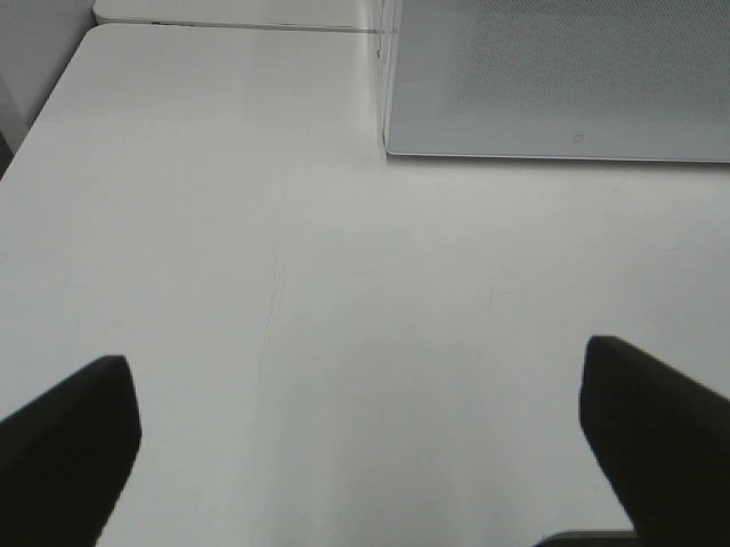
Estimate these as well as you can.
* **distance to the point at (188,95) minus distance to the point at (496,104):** 4.4 in
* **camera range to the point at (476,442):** 14.4 in
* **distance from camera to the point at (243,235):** 18.7 in
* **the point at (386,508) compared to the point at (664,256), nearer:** the point at (386,508)
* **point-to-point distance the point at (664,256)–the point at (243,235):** 13.9 in
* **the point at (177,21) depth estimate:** 27.6 in
